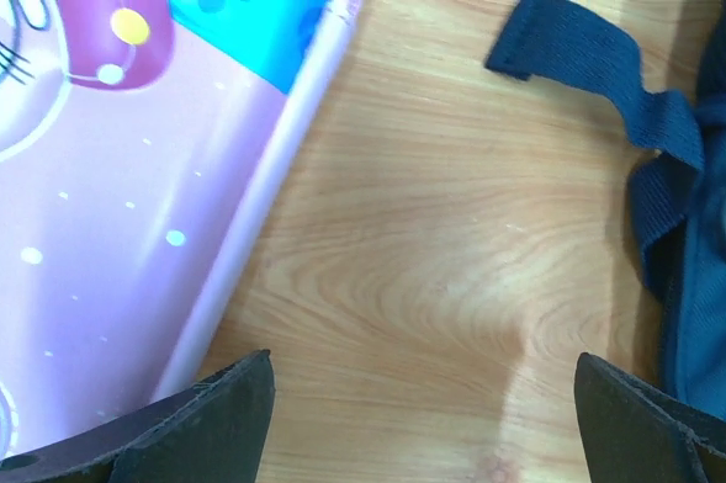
1. Would you say the pink cartoon-printed pencil case @ (43, 222) is left or right of the gripper?
(a) left (b) right
(a)
2. Tell me the distance from the camera to the pink cartoon-printed pencil case @ (43, 222).
(a) 222 millimeters (b) 101 millimeters (c) 1067 millimeters (d) 486 millimeters
(b)
